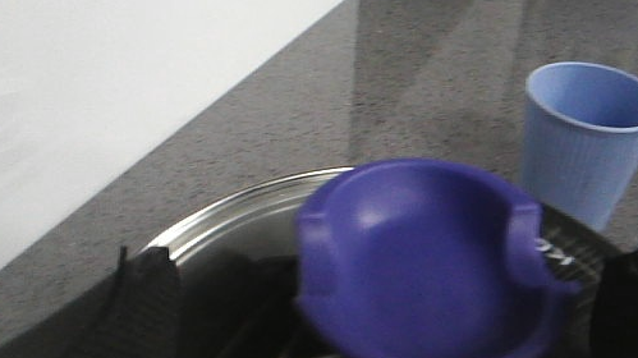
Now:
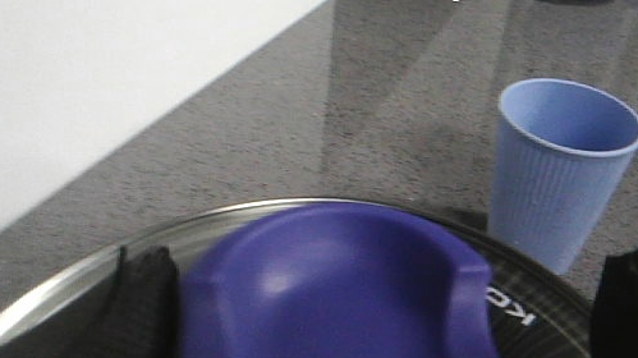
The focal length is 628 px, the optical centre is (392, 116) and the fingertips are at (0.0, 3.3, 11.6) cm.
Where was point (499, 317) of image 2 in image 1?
[543, 255]
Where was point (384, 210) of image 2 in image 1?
[447, 164]
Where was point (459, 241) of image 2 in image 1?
[513, 186]
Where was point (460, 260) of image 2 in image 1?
[515, 200]
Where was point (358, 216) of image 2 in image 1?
[428, 169]
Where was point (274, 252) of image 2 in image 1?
[363, 196]
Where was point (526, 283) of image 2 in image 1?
[563, 237]
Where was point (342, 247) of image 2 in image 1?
[416, 193]
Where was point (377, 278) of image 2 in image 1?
[447, 216]
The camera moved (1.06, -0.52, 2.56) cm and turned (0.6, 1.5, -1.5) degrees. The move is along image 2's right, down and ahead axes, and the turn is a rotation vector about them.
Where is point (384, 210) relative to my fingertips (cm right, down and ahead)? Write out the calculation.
Same point in image 1: (447, 164)
Lens distortion: small
Corrected for the turn = (447, 164) rotated by (-0.6, -1.5, 1.5) degrees = (429, 172)
Shift in x = 429 − 384 = 45 px
Pixels from centre = 429 − 392 = 37 px
Depth = (focal length × move right − pixels from centre × move ahead) / shift = (628 × 1.06 − 37 × 2.56) / 45 = (665.68 − 94.72) / 45 = 570.96 / 45 = 12.7 cm
Right of the camera = (x − centre x) × depth / focal length = (384 − 392) × 12.7 / 628 = -0.2 cm
Down from the camera = (y − centre y) × depth / focal length = (210 − 116) × 12.7 / 628 = 1.9 cm
Offset = (right, down, depth) − fingertips = (-0.2, 1.9, 12.7) − (0.0, 3.3, 11.6) = (-0.2, -1.4, 1.1) cm
If I closed now, would that point be between the fingertips? maybe
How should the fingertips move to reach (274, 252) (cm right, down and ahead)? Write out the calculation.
Same point in image 1: (363, 196)
Lens distortion: small
Corrected for the turn = (363, 196) rotated by (-0.6, -1.5, 1.5) degrees = (344, 202)
Shift in x = 344 − 274 = 70 px
Pixels from centre = 344 − 392 = -48 px
Depth = (focal length × move right − pixels from centre × move ahead) / shift = (628 × 1.06 − (-48) × 2.56) / 70 = (665.68 − (-122.88)) / 70 = 788.56 / 70 = 11.3 cm
Right of the camera = (x − centre x) × depth / focal length = (274 − 392) × 11.3 / 628 = -2.1 cm
Down from the camera = (y − centre y) × depth / focal length = (252 − 116) × 11.3 / 628 = 2.4 cm
Offset = (right, down, depth) − fingertips = (-2.1, 2.4, 11.3) − (0.0, 3.3, 11.6) = (-2.1, -0.9, -0.3) cm
If I closed now, would that point be between the fingertips? maybe
